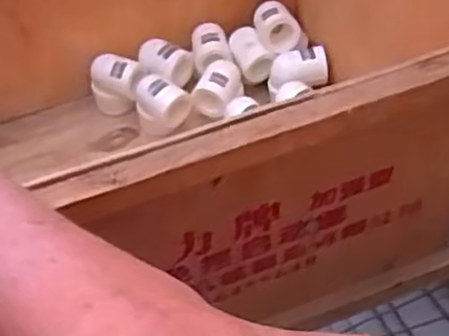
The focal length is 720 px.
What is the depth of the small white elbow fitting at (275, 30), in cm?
67.0
